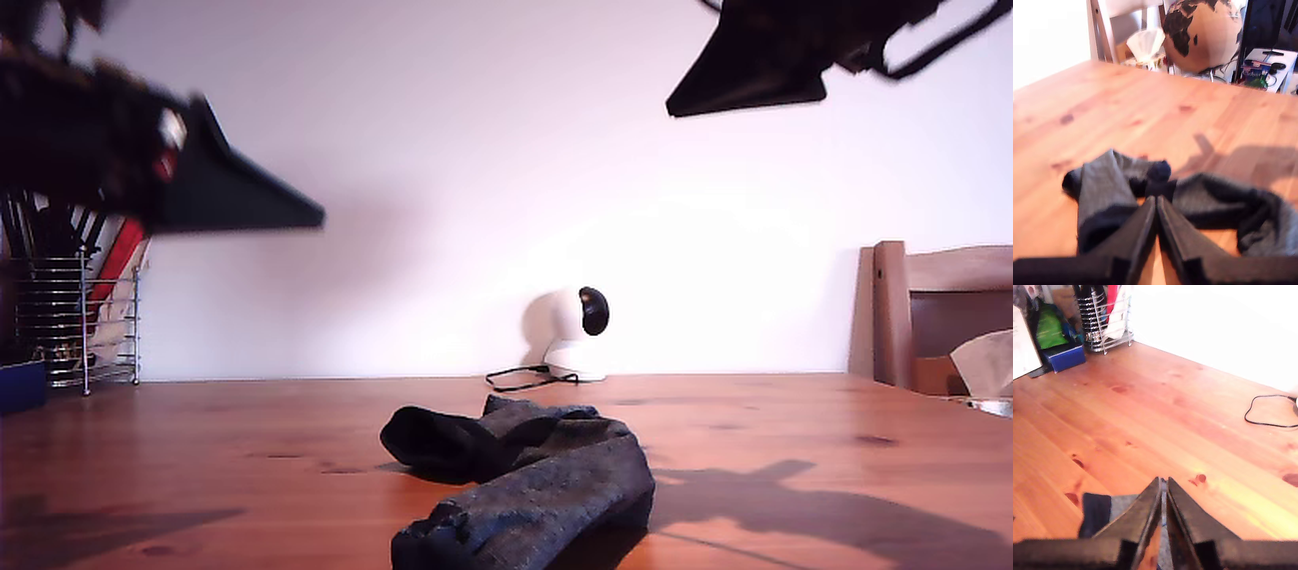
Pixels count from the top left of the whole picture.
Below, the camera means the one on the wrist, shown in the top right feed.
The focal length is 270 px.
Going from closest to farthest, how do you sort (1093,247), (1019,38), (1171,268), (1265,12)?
1. (1171,268)
2. (1093,247)
3. (1019,38)
4. (1265,12)

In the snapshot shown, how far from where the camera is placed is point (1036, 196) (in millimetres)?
345

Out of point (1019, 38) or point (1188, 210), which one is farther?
point (1019, 38)

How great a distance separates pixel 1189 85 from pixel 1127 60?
31.3cm

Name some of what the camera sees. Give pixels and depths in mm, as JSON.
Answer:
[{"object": "socks", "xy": [1105, 192], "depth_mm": 314}]

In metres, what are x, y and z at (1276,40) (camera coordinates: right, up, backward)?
(1.230, 1.046, -2.805)

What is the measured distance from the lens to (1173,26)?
80.9 centimetres

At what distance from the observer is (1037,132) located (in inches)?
18.84

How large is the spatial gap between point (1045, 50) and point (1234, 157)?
550 mm

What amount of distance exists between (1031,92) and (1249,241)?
1.864ft

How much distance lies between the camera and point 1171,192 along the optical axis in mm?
305

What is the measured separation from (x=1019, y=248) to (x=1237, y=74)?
1103mm

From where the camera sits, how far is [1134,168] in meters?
0.369

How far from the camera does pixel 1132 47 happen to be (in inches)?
33.95

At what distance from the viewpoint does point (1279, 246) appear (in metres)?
0.247

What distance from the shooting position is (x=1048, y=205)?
331 mm

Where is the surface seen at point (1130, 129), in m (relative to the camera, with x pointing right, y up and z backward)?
(-0.044, 0.023, -0.479)

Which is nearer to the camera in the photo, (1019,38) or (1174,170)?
(1174,170)
